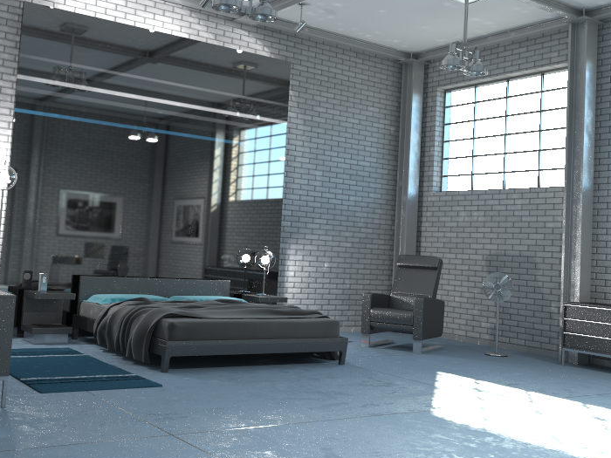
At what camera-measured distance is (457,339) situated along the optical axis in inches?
409

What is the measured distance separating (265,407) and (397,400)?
1.10 meters

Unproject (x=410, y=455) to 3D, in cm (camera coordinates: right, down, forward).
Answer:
(56, 121, 420)

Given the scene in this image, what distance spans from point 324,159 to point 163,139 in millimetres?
2452

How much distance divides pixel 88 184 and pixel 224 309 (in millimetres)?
2247

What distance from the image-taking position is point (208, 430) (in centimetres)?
449

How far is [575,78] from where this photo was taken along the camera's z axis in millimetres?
8882

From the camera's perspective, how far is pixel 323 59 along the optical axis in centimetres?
1042

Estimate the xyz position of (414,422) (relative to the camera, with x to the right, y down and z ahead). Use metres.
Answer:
(0.70, 1.24, 5.05)

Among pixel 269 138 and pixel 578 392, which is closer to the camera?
pixel 578 392

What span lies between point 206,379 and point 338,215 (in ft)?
15.6

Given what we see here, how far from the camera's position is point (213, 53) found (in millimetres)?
9257

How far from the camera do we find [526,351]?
948 centimetres

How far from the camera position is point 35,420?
448 centimetres

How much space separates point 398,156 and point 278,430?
7053 millimetres

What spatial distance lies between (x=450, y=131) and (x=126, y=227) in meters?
4.90

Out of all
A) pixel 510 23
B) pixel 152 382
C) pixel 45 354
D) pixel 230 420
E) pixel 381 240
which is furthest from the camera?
pixel 381 240

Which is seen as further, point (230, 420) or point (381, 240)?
point (381, 240)

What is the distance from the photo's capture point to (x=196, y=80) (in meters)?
9.13

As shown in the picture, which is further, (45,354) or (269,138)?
(269,138)

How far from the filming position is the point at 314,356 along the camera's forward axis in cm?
797

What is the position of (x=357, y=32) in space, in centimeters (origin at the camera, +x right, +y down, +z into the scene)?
(69, -261, 1018)

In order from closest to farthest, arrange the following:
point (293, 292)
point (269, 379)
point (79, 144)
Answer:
point (269, 379), point (79, 144), point (293, 292)
